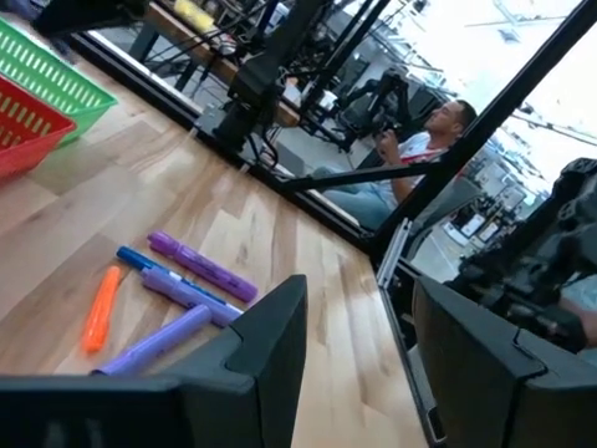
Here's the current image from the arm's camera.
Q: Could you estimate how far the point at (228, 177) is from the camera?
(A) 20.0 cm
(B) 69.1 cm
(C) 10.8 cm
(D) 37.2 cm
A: B
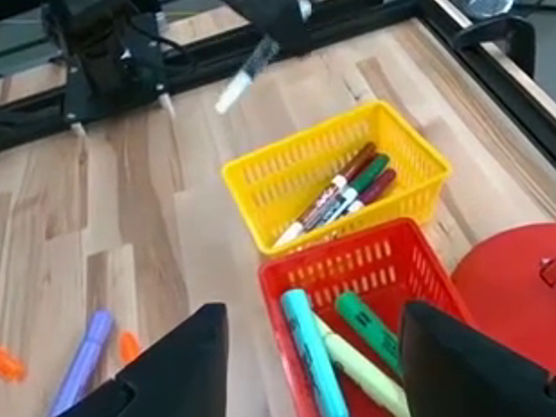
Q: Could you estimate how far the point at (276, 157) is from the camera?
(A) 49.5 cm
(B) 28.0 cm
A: A
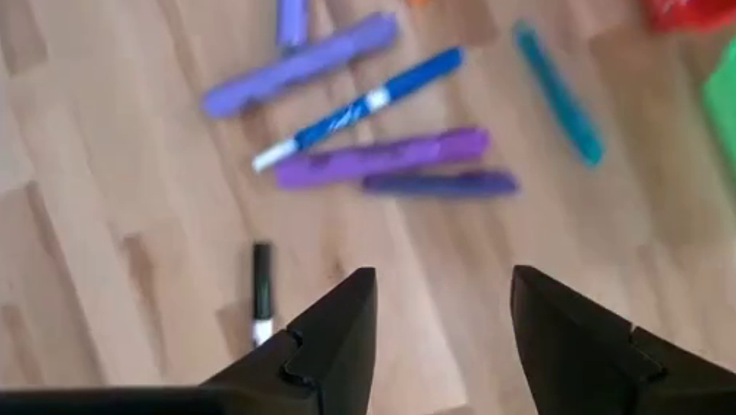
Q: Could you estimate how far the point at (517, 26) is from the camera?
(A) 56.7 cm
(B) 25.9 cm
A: B
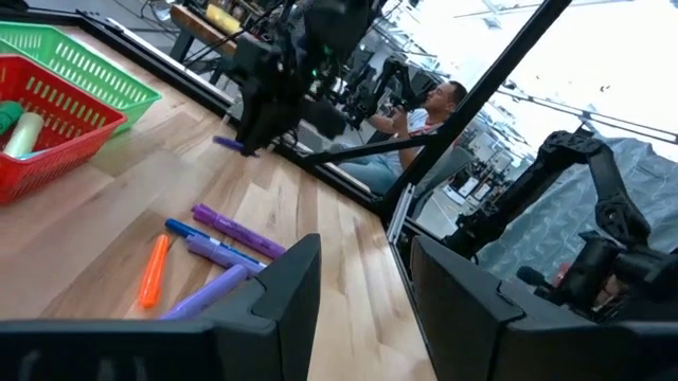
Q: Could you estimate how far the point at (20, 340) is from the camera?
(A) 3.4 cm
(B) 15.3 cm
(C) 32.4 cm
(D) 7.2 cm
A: A
